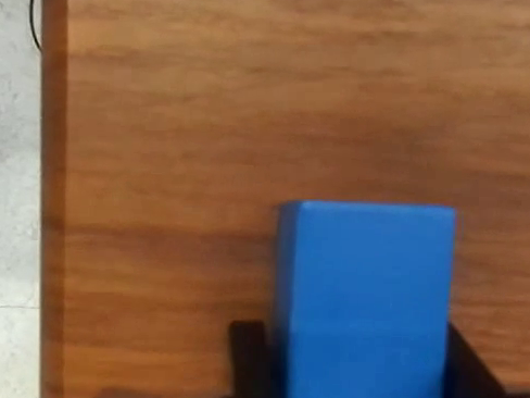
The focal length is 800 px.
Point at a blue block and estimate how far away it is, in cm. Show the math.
Location: (361, 323)
Edges: (278, 358), (443, 366)
Apparent size = sqrt((443 - 278)^2 + (366 - 358)^2) = 165 px
Real size: about 3.1 cm
Depth = focal length * real size / apparent size = 800 * 3.1 / 165 = 15.0 cm
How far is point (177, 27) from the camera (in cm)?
16.9
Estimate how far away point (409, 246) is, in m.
0.147
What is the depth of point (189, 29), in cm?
16.9
